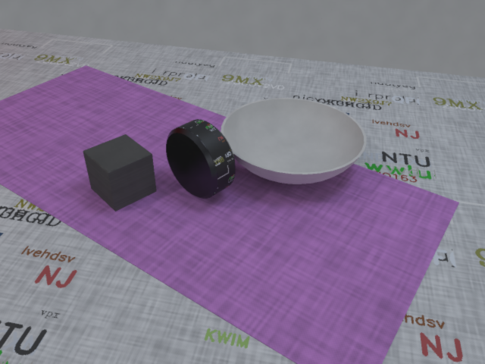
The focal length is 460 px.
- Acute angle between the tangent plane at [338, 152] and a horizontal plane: 37°
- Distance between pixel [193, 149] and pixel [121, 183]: 8.6 centimeters
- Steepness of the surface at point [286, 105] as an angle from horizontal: 65°
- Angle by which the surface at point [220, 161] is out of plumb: 25°
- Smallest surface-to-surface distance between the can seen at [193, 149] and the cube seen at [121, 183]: 2.3 centimeters
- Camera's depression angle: 37°
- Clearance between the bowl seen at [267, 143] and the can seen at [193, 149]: 1.3 centimeters
